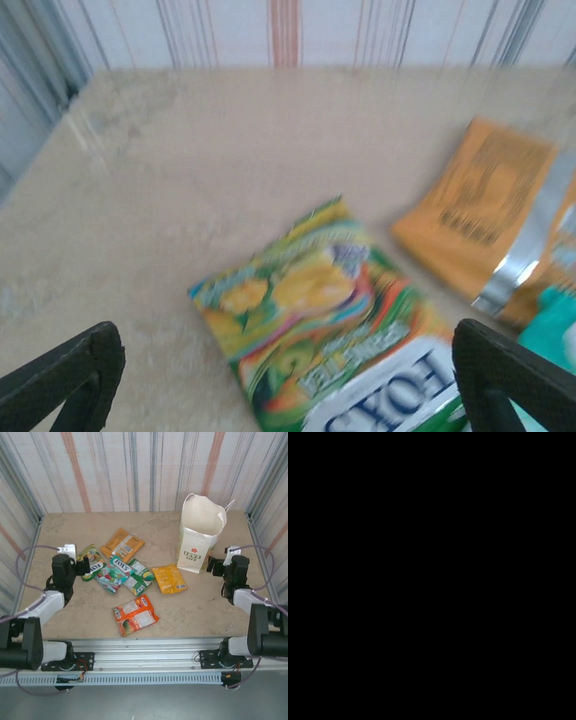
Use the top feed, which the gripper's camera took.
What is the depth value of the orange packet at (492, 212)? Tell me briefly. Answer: The camera is separated from the orange packet at (492, 212) by 0.249 meters.
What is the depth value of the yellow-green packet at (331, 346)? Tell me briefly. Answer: The camera is separated from the yellow-green packet at (331, 346) by 0.200 meters.
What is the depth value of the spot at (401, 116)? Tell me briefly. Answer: The camera is separated from the spot at (401, 116) by 0.377 meters.
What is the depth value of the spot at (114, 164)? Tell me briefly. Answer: The camera is separated from the spot at (114, 164) by 0.342 meters.
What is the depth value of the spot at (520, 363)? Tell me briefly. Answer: The camera is separated from the spot at (520, 363) by 0.069 meters.
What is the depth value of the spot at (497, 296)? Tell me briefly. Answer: The camera is separated from the spot at (497, 296) by 0.237 meters.
